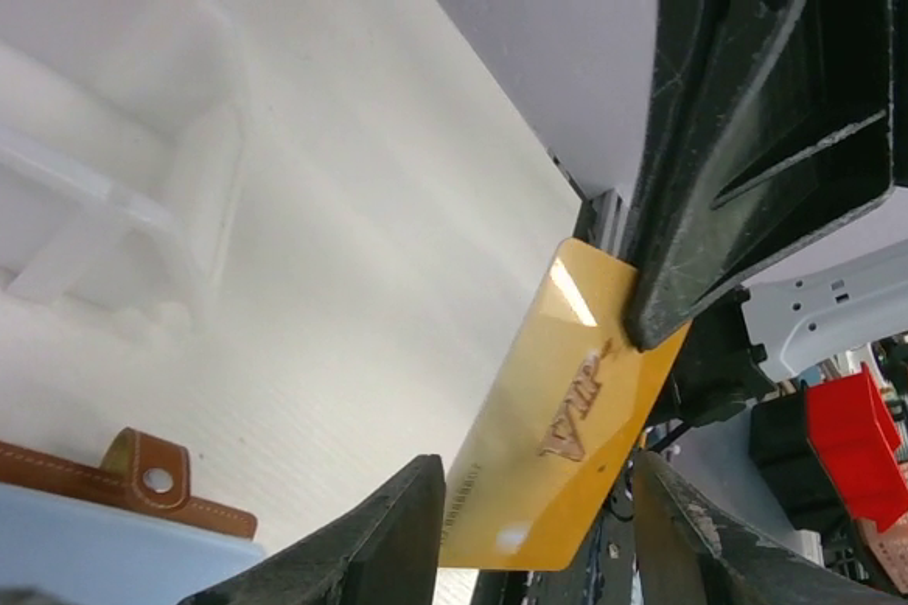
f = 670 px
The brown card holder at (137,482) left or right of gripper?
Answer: left
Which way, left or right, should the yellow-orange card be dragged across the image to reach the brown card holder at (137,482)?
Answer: left
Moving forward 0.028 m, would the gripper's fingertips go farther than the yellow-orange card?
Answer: yes
